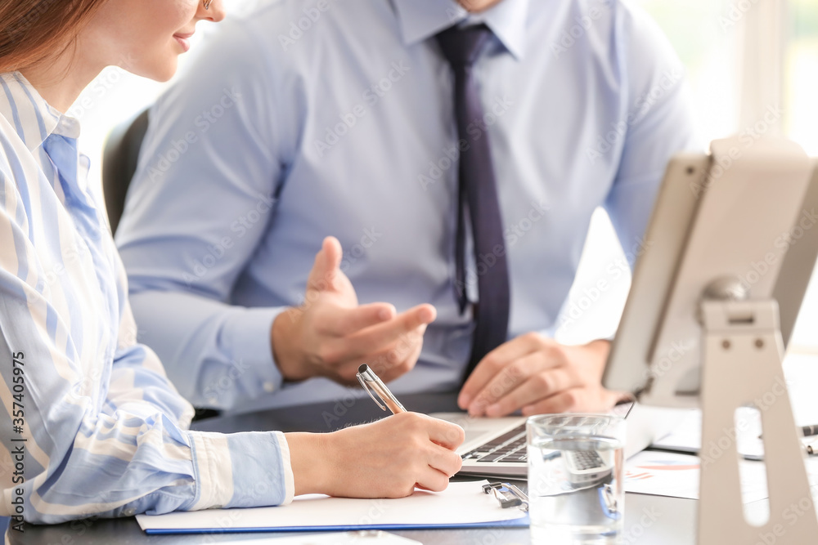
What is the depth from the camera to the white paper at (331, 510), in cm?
169.5
